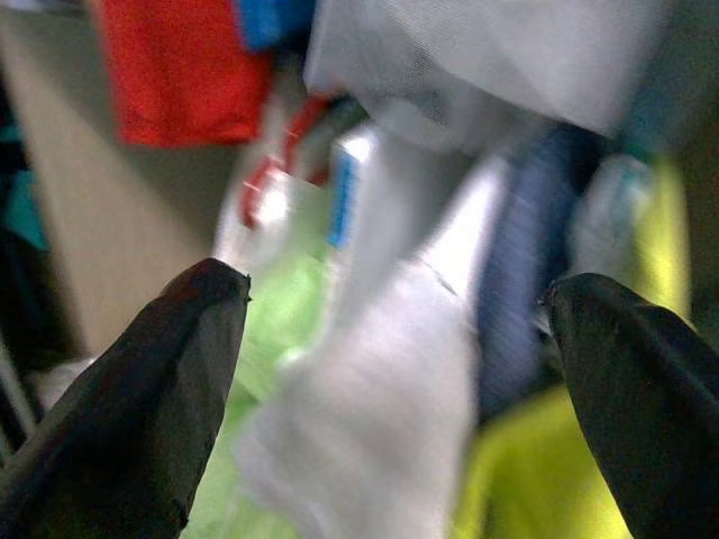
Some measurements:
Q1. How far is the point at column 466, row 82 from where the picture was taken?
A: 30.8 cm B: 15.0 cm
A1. B: 15.0 cm

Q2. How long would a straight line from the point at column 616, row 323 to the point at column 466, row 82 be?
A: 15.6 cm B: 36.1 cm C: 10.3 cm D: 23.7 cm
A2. C: 10.3 cm

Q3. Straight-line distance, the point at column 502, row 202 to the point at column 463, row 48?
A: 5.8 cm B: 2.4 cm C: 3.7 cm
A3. A: 5.8 cm

